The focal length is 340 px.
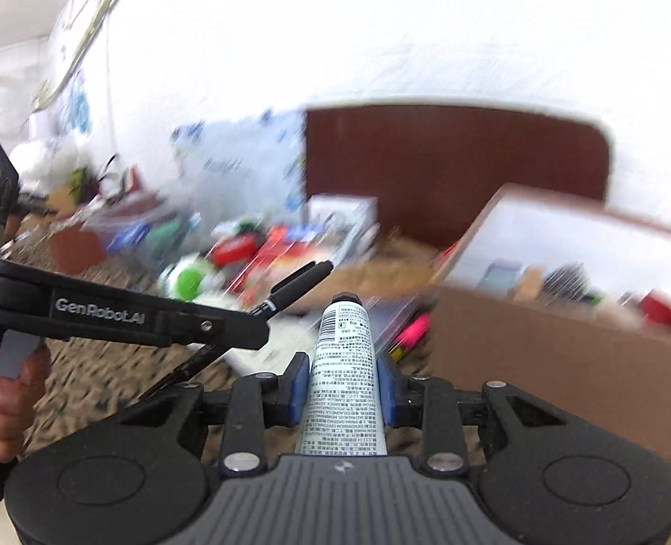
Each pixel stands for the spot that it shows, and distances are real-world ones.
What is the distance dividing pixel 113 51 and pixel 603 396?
1612mm

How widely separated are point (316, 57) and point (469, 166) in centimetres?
34.8

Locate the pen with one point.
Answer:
(297, 282)

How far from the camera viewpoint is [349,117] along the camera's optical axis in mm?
528

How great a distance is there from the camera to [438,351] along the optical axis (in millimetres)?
248

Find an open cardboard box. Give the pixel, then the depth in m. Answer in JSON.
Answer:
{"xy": [552, 347], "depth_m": 0.190}

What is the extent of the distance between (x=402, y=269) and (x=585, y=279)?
0.26 m

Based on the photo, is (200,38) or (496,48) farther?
(200,38)

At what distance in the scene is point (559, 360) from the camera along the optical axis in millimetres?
191

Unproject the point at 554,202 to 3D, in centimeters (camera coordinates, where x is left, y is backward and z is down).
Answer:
(-27.7, -36.9, -9.1)

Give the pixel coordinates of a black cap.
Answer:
(347, 298)

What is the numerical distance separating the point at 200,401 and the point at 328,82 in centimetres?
60.7

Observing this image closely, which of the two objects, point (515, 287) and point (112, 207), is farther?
point (112, 207)

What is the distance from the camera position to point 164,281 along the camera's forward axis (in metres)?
0.46

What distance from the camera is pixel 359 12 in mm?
467

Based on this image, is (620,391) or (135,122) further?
(135,122)

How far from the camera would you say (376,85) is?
514 mm

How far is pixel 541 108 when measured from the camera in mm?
385

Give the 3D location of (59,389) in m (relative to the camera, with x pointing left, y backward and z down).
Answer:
(0.327, -0.292, 0.135)

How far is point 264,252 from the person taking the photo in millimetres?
514
